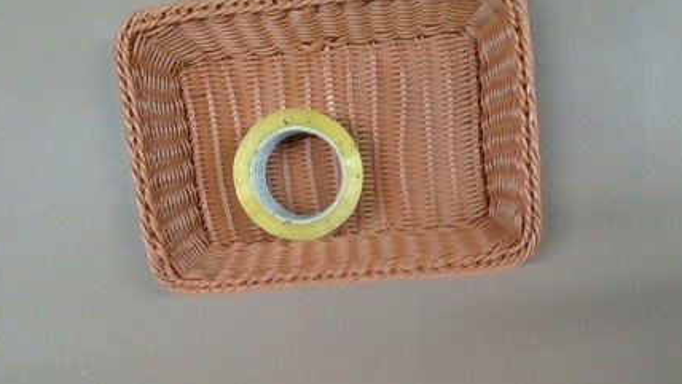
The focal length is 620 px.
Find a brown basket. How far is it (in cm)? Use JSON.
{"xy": [416, 61], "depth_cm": 55.8}
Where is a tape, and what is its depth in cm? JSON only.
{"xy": [289, 123], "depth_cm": 52.6}
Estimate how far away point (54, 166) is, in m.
0.595
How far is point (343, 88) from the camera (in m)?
0.566
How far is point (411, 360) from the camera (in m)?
0.614
